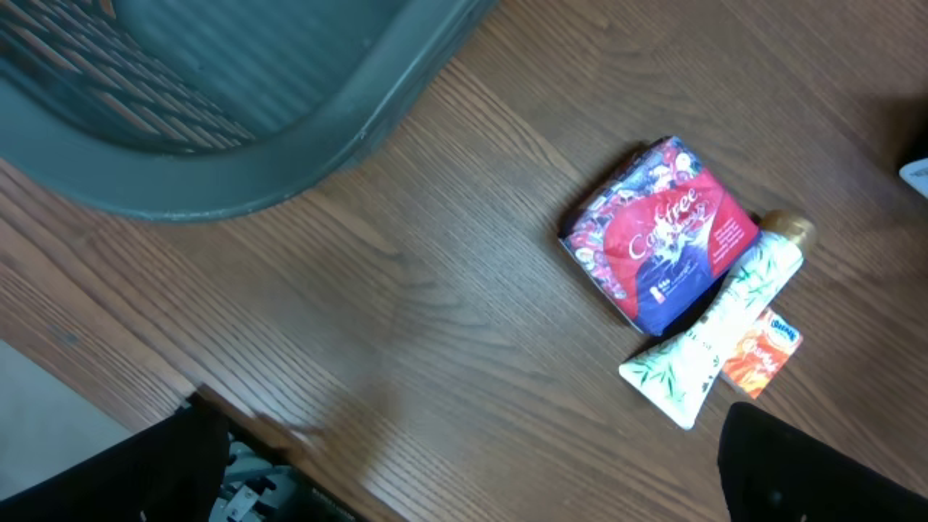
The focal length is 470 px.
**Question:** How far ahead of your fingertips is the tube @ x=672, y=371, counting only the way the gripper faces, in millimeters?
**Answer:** 250 millimeters

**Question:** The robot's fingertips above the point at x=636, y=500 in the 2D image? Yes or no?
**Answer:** yes

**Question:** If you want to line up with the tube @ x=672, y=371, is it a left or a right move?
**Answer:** right

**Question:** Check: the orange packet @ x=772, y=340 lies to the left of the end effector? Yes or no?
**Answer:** no

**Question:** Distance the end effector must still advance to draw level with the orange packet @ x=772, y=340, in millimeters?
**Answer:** 281 millimeters

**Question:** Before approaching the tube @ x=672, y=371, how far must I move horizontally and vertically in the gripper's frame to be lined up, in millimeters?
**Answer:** right by 176 millimeters, down by 190 millimeters

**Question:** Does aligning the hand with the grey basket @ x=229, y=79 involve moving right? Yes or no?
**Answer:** no

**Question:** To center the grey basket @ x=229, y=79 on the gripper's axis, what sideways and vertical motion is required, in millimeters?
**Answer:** left by 199 millimeters, up by 38 millimeters

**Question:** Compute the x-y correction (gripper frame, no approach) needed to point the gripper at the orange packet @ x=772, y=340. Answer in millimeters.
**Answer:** right by 278 millimeters, down by 179 millimeters

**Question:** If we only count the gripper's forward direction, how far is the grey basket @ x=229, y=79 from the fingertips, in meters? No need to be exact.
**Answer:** 0.35 meters

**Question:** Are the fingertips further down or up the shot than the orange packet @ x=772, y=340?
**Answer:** down

